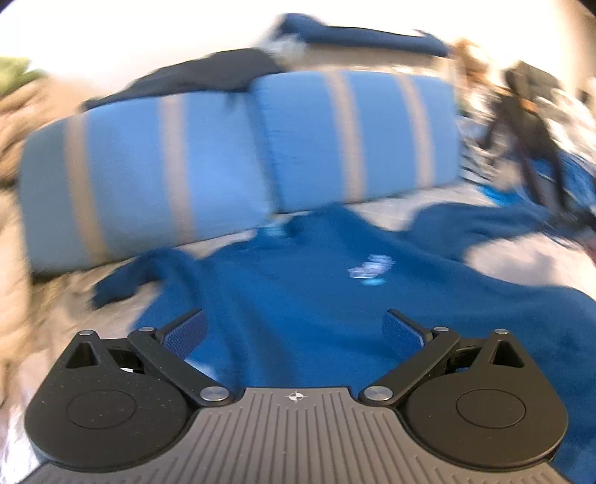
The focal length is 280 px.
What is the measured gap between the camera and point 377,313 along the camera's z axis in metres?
0.34

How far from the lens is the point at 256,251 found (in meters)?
0.47

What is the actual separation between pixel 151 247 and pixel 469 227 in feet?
2.15

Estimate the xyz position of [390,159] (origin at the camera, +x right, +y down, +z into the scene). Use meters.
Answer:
(0.226, -0.214, 0.614)

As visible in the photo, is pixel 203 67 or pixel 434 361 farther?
pixel 203 67

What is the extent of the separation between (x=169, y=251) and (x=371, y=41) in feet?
2.28

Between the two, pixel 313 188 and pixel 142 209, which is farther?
pixel 313 188

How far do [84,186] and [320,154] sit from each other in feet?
1.61

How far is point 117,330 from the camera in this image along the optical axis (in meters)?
0.35

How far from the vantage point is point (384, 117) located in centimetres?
58.3

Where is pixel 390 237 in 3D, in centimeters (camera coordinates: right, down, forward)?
(15.6, -1.9, 44.1)

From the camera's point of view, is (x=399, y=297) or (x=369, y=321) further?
(x=399, y=297)

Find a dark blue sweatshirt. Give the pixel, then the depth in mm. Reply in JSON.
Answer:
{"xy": [317, 298], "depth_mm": 360}

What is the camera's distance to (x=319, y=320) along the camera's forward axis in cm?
32.1

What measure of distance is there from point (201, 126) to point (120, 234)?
10.47 inches

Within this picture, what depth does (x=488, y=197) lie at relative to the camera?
2.081ft

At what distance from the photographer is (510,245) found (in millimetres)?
450

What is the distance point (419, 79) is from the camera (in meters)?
0.60
